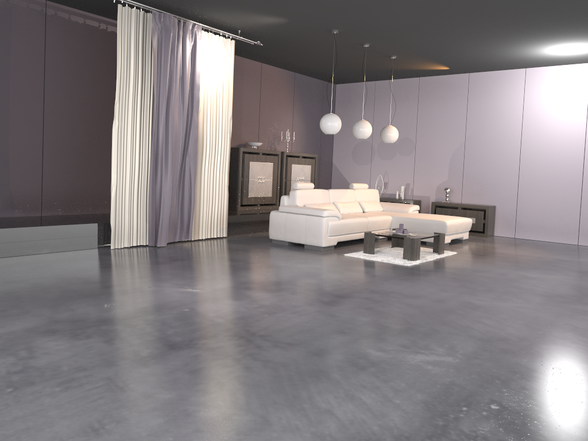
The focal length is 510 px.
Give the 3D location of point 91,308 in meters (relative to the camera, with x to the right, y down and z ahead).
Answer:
(-1.41, 0.78, 3.54)

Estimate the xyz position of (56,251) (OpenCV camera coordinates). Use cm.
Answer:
(-262, 62, 562)

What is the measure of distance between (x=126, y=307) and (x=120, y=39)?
141 inches

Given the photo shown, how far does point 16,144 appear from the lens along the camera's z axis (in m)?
6.18

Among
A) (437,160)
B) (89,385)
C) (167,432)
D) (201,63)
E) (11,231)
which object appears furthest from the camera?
(437,160)

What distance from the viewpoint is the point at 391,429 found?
2036mm

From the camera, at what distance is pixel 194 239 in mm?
6969

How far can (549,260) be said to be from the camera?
21.8ft

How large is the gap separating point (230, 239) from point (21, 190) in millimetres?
2729

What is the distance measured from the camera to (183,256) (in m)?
5.70

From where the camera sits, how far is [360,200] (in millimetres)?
8398

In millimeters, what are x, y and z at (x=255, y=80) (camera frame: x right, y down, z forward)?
(-704, -2115, 9380)

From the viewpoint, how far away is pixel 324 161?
36.9 feet

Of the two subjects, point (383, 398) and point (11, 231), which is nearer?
point (383, 398)

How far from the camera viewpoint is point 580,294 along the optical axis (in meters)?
4.69

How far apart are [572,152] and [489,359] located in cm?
683

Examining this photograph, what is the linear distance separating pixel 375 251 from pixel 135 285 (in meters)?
3.36

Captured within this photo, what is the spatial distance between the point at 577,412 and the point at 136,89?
17.9 ft

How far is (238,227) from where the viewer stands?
308 inches

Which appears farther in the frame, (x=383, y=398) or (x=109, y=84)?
(x=109, y=84)

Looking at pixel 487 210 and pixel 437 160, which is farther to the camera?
pixel 437 160

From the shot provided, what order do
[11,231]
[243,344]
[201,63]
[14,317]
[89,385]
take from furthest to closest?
[201,63]
[11,231]
[14,317]
[243,344]
[89,385]

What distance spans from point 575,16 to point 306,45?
3.70 metres
